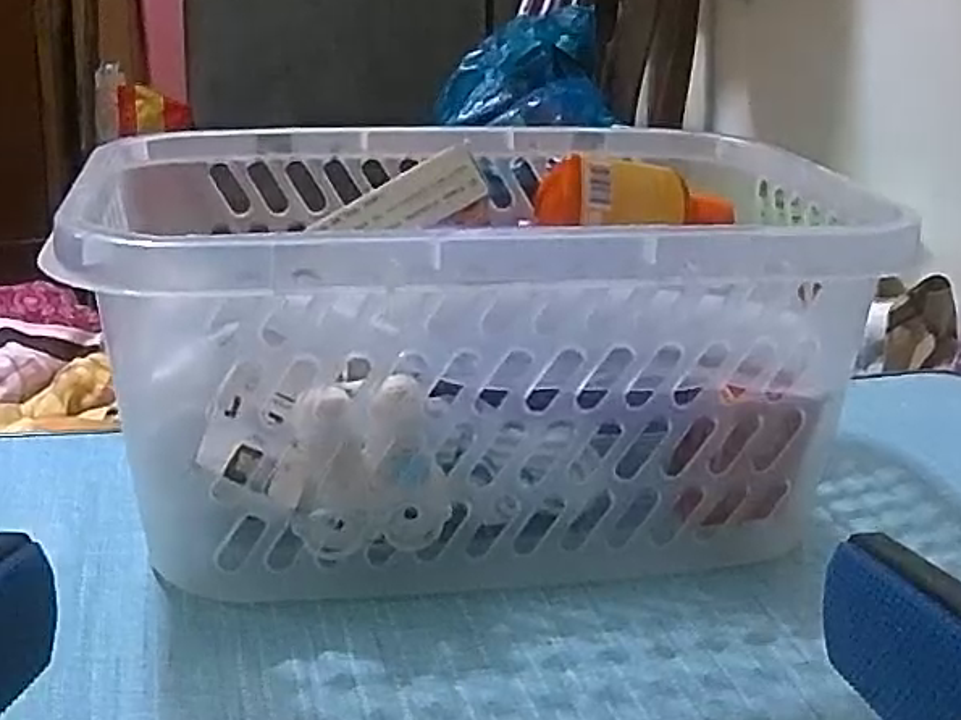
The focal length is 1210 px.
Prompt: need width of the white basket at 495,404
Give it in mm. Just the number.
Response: 243

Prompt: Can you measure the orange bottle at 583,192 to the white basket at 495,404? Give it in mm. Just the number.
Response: 137

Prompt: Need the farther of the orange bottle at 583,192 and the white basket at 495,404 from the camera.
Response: orange bottle

